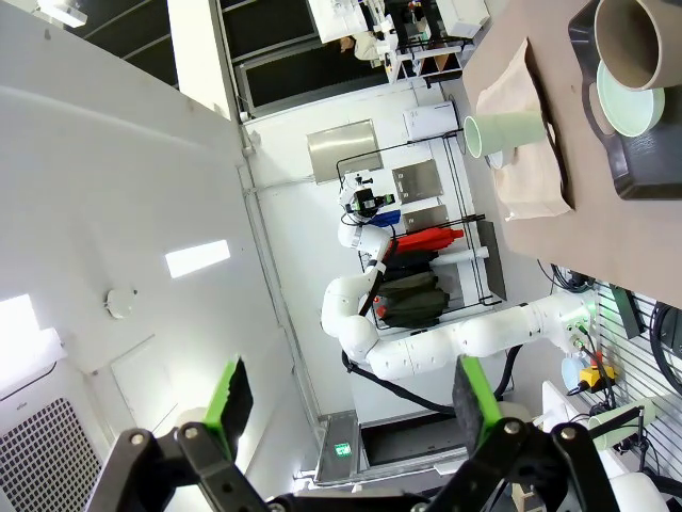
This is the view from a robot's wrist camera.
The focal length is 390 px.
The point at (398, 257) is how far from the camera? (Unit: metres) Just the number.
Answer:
4.17
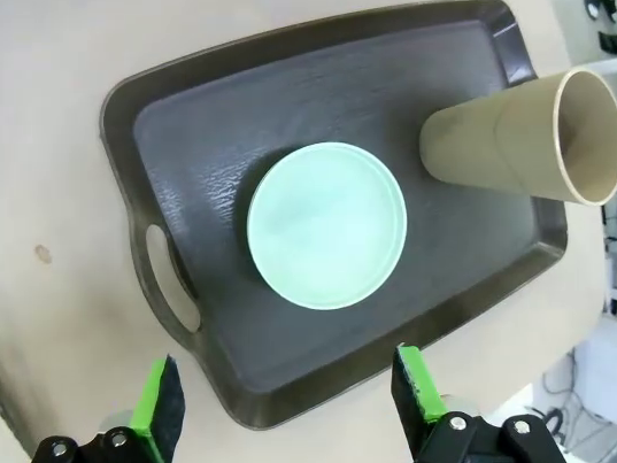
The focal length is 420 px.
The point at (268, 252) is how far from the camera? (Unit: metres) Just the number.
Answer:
0.27
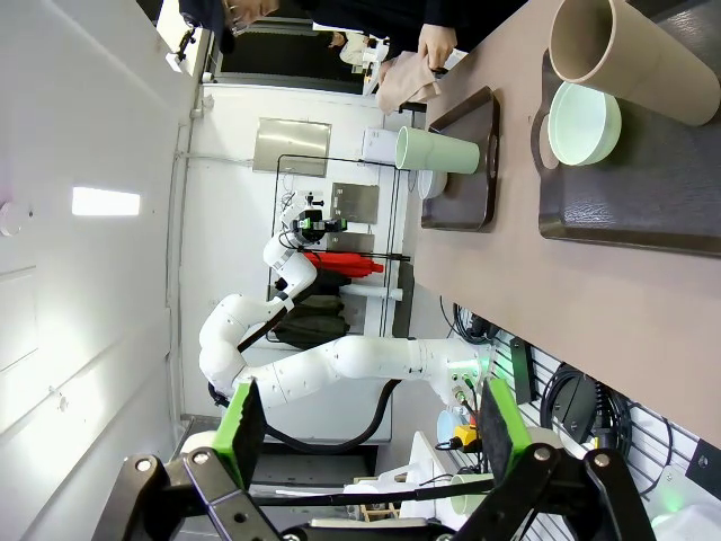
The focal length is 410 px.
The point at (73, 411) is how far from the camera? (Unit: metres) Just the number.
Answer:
2.03
